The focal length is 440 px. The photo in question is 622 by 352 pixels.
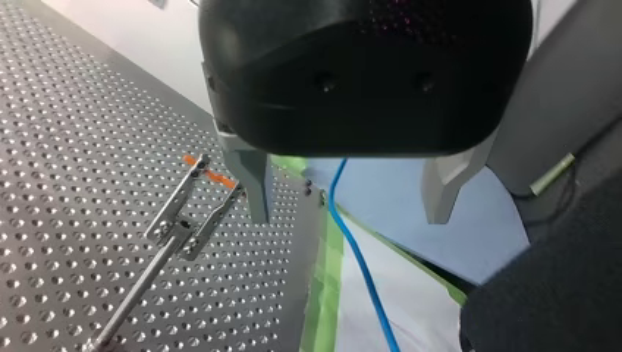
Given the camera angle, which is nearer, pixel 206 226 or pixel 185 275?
pixel 206 226

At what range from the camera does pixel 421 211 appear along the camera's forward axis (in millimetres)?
914

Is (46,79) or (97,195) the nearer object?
(97,195)

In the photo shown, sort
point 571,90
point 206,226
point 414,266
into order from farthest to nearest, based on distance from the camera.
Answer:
1. point 571,90
2. point 414,266
3. point 206,226

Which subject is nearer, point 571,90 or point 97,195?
point 97,195

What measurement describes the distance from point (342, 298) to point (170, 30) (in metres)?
0.832

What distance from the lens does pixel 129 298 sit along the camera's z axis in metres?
0.284

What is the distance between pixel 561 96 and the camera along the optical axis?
1.155 metres

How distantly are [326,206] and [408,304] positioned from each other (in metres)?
0.197

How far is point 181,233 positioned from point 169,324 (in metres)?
0.132

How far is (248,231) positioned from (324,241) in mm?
139

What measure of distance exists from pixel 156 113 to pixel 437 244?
0.561 metres

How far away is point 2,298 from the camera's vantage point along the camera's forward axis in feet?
0.946

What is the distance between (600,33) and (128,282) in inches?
48.01

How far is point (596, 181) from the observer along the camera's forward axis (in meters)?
0.980

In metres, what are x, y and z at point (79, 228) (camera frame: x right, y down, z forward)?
(-0.197, 0.032, 0.373)

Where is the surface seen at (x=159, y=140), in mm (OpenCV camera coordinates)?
(-195, -62, 555)

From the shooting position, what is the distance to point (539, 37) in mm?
1288

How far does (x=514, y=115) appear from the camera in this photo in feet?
4.181

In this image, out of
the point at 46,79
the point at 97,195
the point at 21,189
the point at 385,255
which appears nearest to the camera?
the point at 21,189

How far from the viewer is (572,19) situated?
1.202m

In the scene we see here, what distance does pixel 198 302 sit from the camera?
392mm

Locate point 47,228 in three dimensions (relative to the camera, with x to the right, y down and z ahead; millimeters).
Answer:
(-211, 30, 353)
